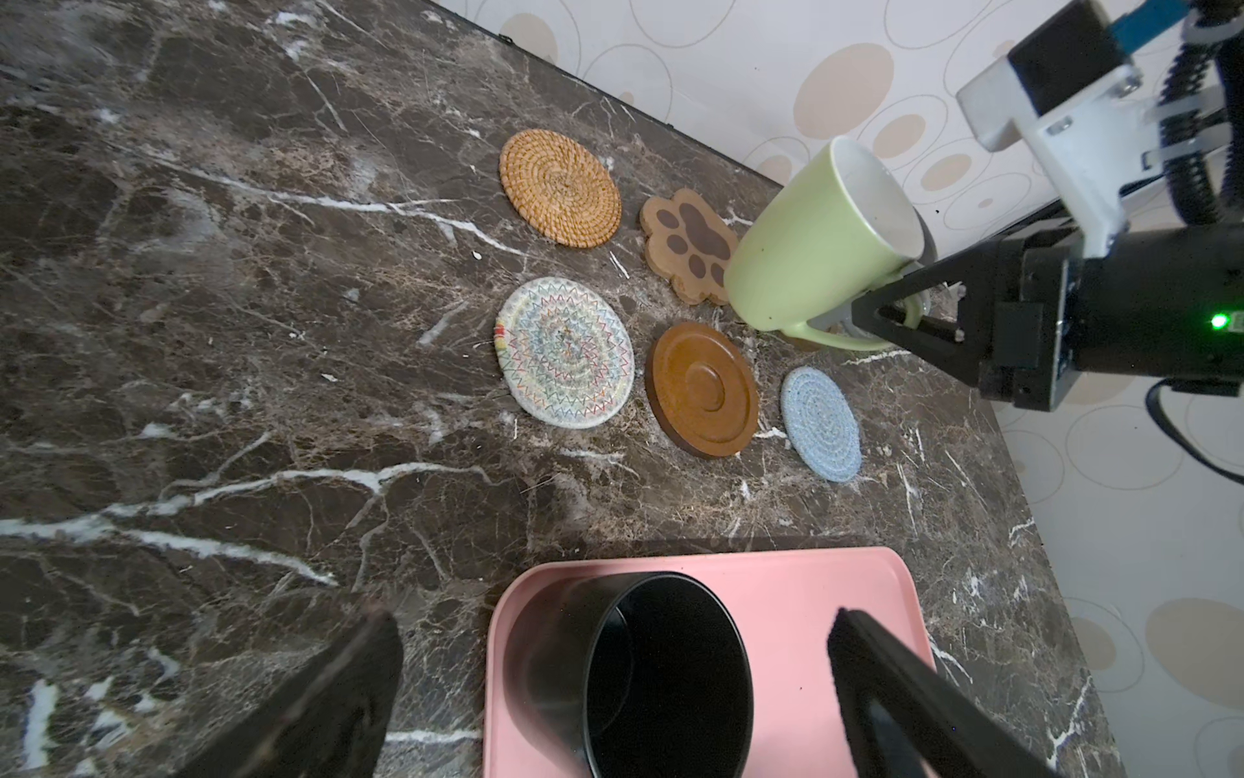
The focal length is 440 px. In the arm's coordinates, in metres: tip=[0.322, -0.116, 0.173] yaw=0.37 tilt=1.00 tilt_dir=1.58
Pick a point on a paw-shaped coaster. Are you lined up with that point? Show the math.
Paw-shaped coaster: pixel (684, 242)
Going straight down, the gripper lands at: (457, 624)
Error right in the image: about 0.158 m
Error up in the image: about 0.298 m
Image right, in the arm's axes = (cos(yaw), sin(yaw)) = (cos(0.37), sin(0.37)) = (0.932, 0.362)
Image up, in the arm's axes = (-sin(yaw), cos(yaw)) = (-0.362, 0.932)
Move = error right * image right + error up * image up = 0.158 * (0.932, 0.362) + 0.298 * (-0.362, 0.932) = (0.039, 0.335) m
Target = tip + move = (0.322, -0.116) + (0.039, 0.335) = (0.361, 0.219) m
Distance to move = sqrt(0.039^2 + 0.335^2) = 0.337 m
Lined up (within 0.02 m)? 0.337 >= 0.02, so no
